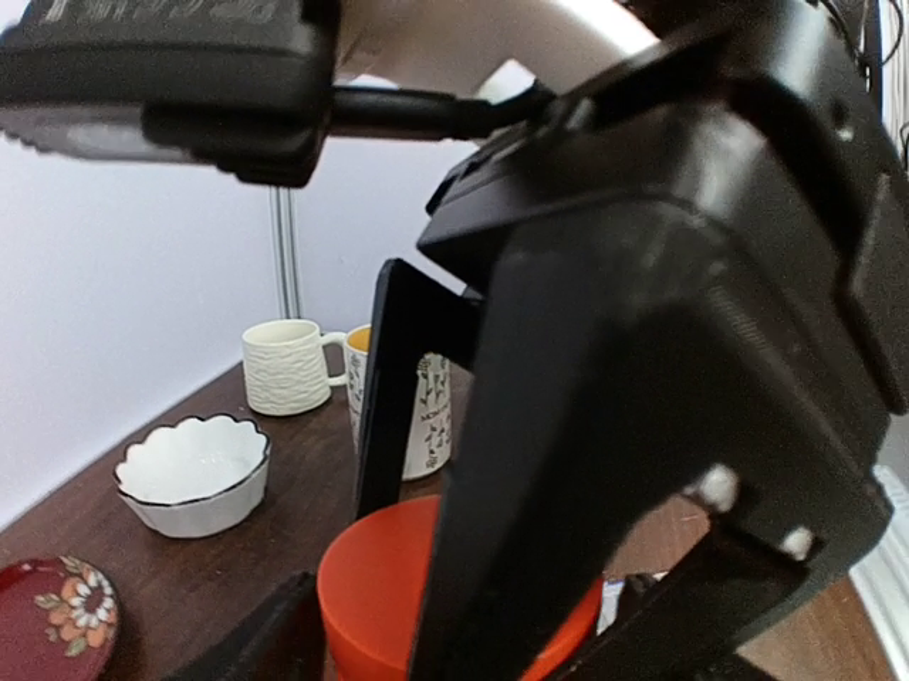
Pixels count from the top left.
Prompt: Which direction, right or left, do you sweep the cream mug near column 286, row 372 to get it closer to the gripper, as the camera sees it?
Response: right

Prompt: To separate the cream mug from the gripper, is it good advice to move the cream mug toward the camera image's left?
Response: yes

